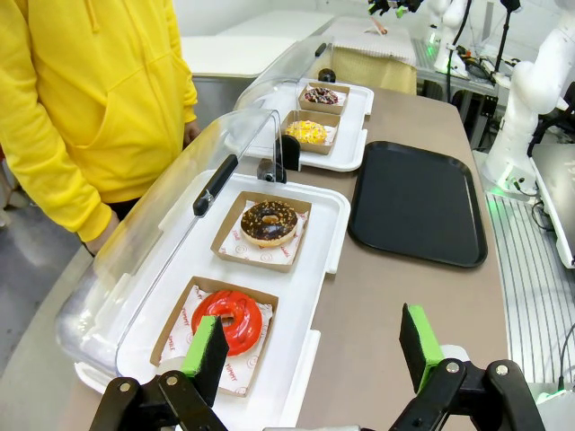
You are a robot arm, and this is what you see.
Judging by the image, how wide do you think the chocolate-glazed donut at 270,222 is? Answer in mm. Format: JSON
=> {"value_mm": 90}
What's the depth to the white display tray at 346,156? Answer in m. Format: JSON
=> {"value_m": 0.704}
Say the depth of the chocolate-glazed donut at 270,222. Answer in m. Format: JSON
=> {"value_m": 0.532}
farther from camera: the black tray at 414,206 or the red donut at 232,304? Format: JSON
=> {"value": "black tray"}
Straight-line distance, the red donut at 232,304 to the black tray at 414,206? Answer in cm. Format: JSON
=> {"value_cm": 40.5}
